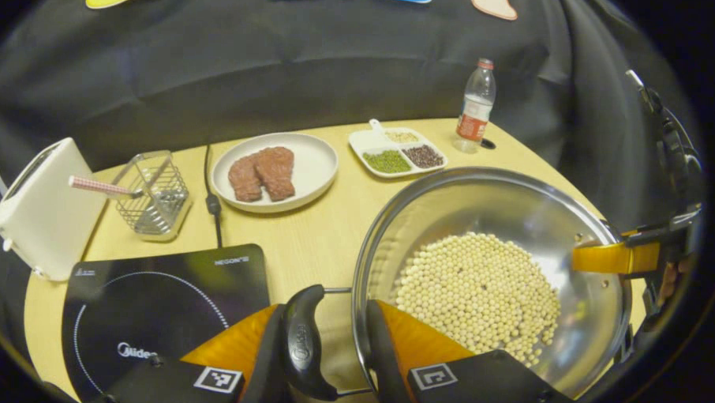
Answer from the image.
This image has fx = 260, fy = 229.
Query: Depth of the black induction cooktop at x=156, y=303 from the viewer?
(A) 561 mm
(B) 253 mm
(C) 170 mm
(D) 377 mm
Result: C
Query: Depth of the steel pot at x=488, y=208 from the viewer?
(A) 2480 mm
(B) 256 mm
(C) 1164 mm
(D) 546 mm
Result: B
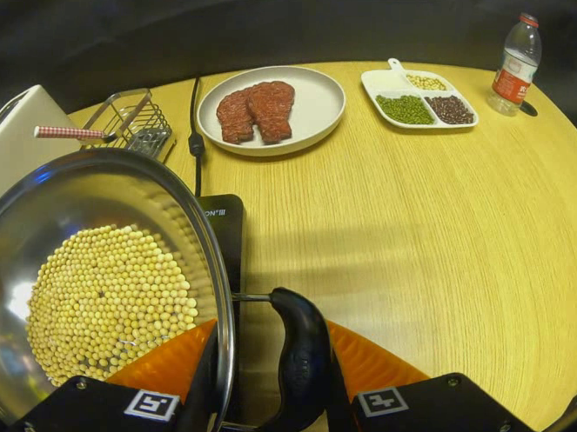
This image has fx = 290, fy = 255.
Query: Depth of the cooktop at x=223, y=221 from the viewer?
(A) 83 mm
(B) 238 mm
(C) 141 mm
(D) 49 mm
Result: B
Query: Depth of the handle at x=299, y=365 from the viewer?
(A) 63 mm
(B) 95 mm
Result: B
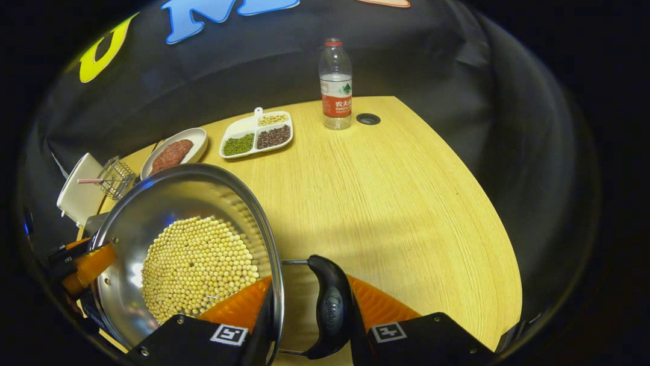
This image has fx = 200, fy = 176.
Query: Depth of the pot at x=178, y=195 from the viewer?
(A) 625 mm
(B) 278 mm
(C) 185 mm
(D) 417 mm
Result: C
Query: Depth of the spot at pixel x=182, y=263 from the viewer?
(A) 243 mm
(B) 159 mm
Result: B
